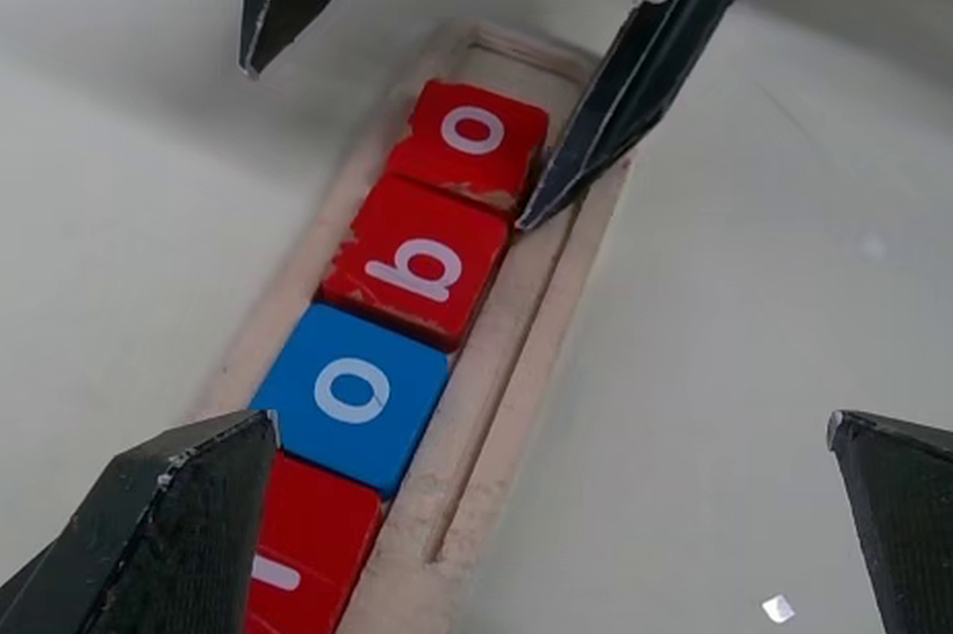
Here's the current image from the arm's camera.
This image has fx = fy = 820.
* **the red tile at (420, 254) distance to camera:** 16.7 cm
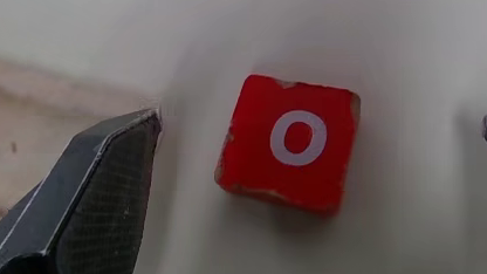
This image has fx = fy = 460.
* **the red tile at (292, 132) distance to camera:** 10.3 cm
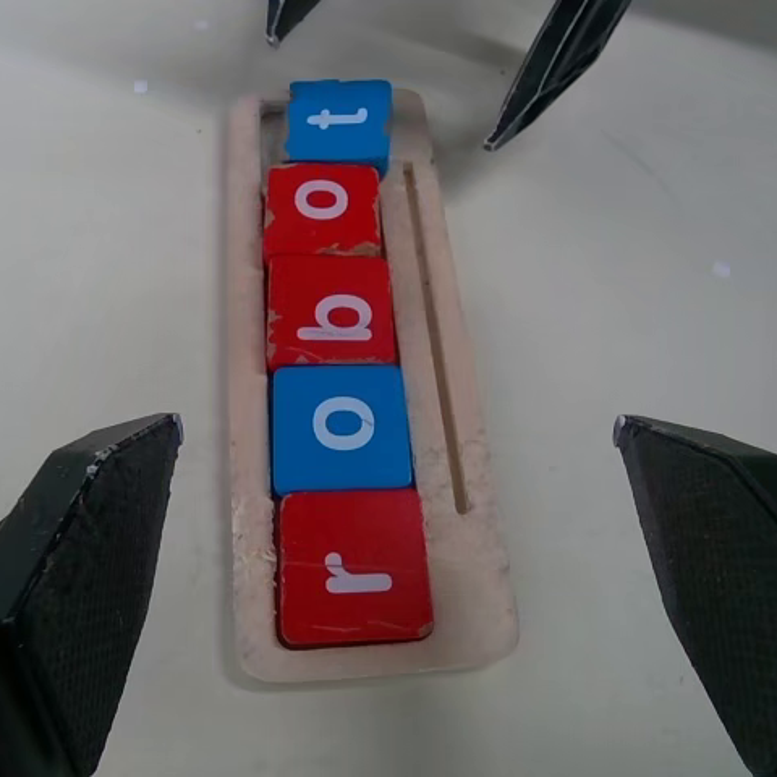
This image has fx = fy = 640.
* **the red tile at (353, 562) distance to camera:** 13.1 cm
